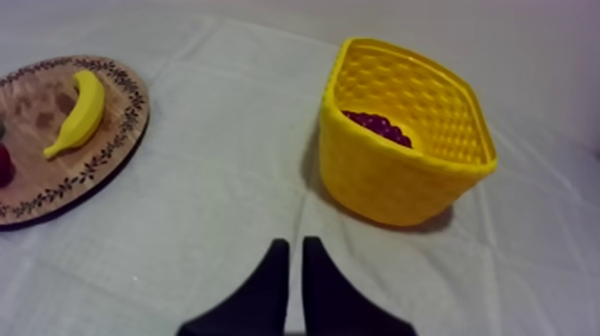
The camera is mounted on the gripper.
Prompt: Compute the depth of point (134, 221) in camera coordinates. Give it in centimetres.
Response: 27.9 cm

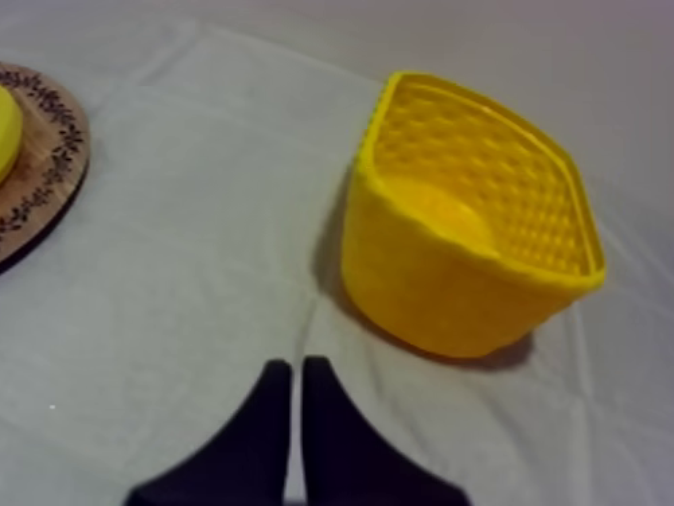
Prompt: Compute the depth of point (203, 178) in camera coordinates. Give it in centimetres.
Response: 39.9 cm

